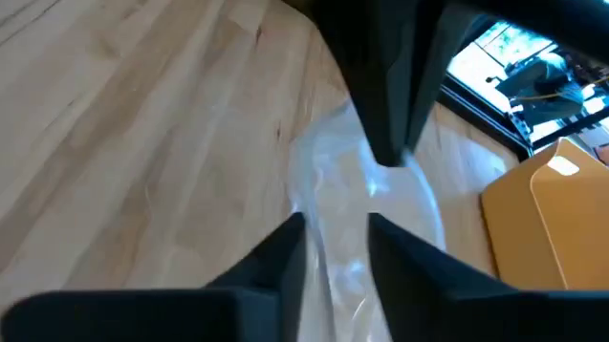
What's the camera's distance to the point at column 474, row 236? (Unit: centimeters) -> The depth is 39.7 cm.
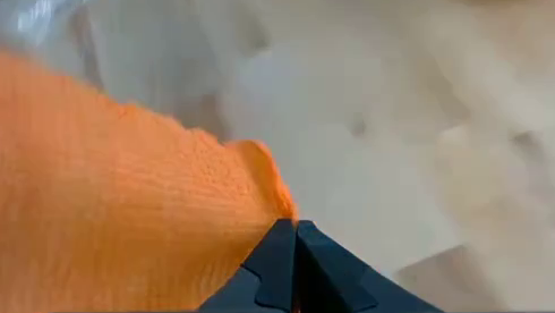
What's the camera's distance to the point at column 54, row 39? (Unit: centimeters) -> The depth is 30.0 cm.
